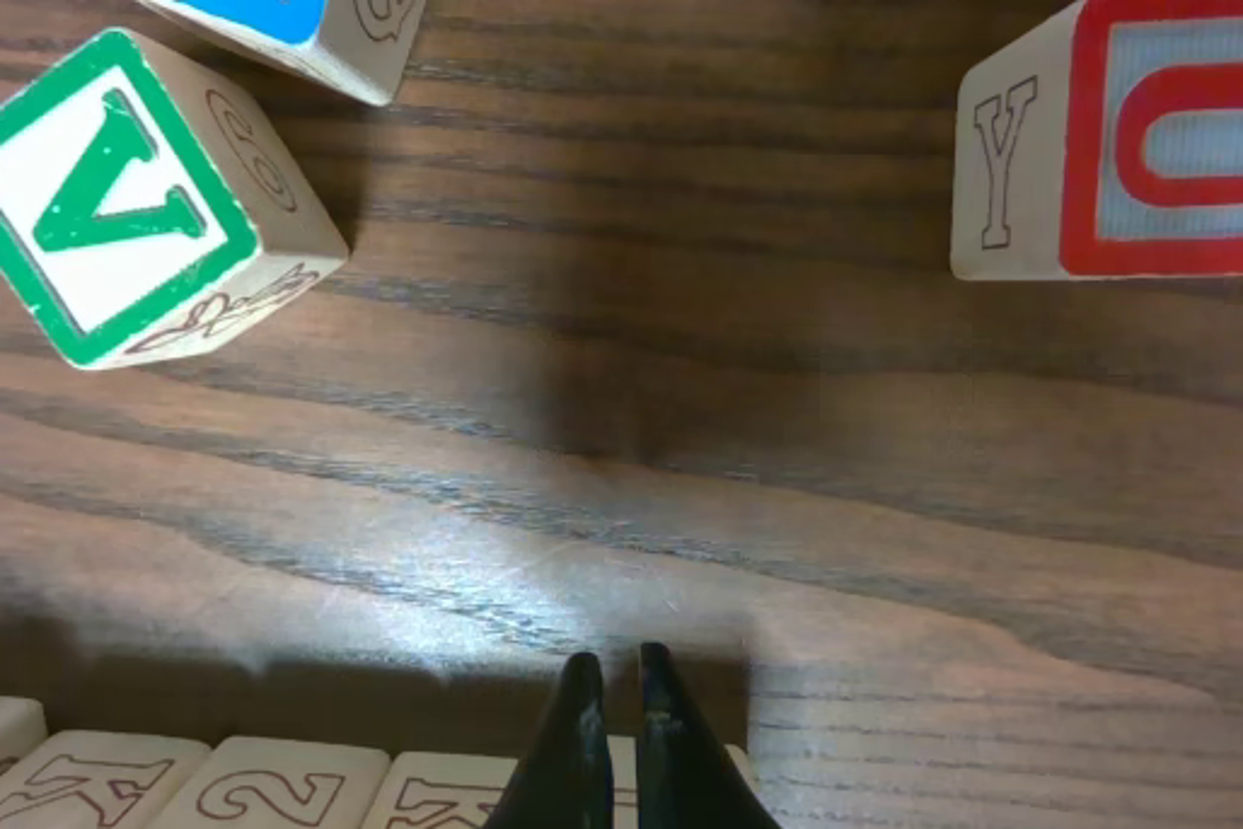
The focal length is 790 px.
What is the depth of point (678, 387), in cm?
12.2
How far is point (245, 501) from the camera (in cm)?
12.8
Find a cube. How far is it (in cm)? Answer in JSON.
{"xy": [139, 206], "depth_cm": 9.1}
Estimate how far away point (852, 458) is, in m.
0.123
